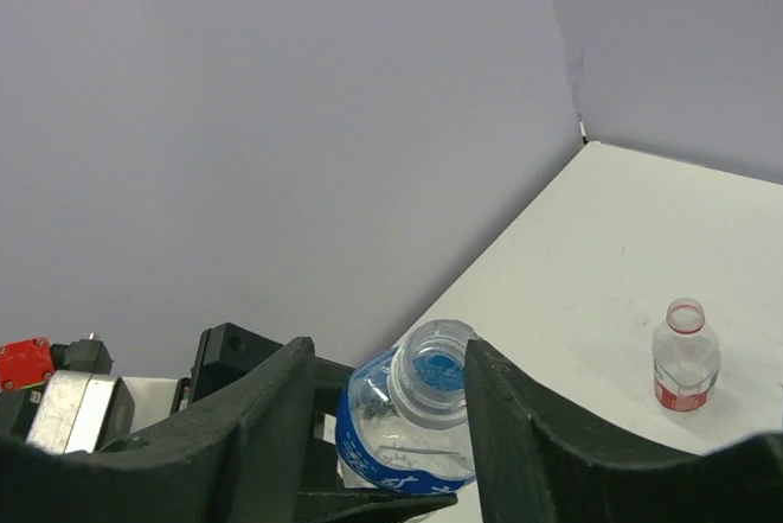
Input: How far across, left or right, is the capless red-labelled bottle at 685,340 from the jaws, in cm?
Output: right 27.2 cm
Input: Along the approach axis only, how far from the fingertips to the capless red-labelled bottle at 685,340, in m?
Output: 0.183 m
